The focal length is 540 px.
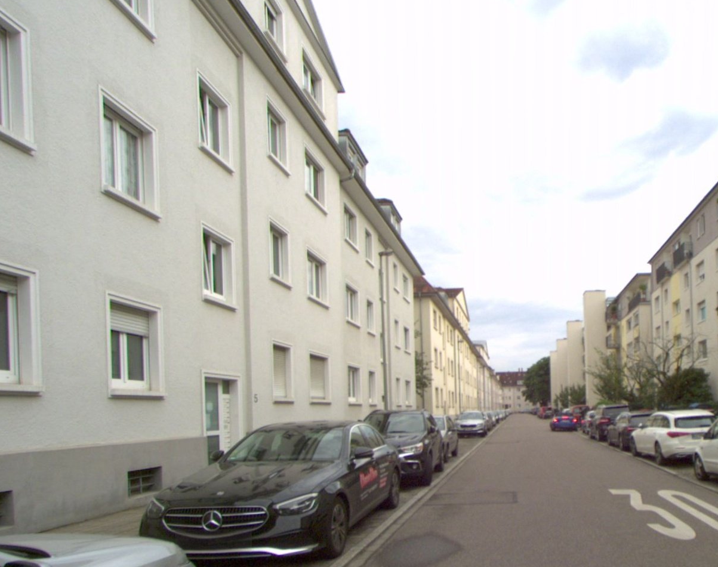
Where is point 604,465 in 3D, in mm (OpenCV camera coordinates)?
(6901, 5029, 13936)

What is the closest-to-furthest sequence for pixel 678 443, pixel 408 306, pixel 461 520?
pixel 461 520, pixel 678 443, pixel 408 306

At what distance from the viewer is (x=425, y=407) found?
131ft

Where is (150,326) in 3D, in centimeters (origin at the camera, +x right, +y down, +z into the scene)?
(-336, 84, 1070)

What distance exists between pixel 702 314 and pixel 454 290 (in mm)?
30729

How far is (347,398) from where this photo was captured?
20.5 meters

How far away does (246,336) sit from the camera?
13.7 m

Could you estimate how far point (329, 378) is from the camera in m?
18.5

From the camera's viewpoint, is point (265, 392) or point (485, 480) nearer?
point (485, 480)

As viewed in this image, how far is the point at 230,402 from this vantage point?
42.9 ft

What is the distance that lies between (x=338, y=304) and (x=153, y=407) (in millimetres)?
10203

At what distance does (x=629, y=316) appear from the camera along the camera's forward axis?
5732 cm

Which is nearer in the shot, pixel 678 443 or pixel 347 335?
pixel 678 443

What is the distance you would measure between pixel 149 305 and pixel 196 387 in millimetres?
1877

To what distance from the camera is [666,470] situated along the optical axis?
482 inches

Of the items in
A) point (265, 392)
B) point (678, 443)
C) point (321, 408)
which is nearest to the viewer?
point (678, 443)

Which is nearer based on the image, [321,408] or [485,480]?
[485,480]

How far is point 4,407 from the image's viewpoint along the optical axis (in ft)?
25.6

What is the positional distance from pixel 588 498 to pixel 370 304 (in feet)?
56.8

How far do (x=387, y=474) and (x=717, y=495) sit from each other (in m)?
6.42

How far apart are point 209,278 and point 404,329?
762 inches

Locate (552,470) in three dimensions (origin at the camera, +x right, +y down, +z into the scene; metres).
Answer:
(4.90, 4.70, 12.90)

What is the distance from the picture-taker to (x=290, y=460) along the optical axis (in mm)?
7984
